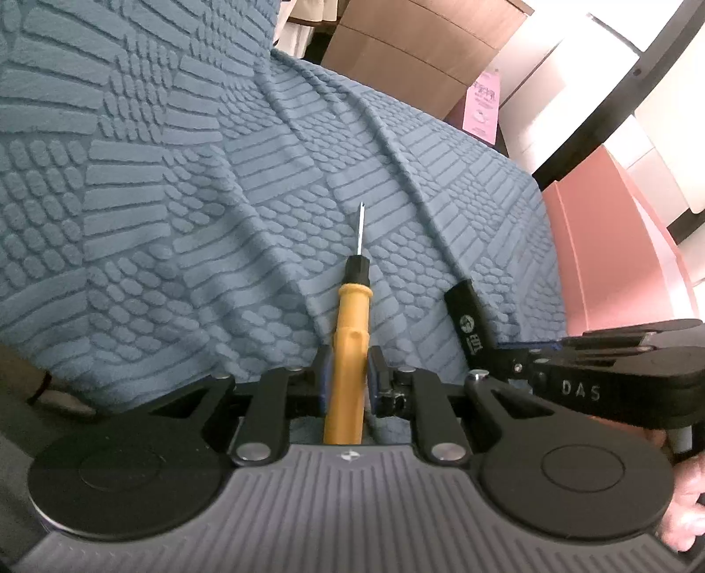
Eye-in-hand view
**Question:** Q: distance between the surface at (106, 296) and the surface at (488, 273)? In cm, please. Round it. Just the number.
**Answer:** 28

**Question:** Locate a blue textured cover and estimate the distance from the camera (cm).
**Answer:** (176, 199), 19 cm

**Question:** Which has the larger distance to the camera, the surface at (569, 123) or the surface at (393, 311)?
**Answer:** surface at (569, 123)

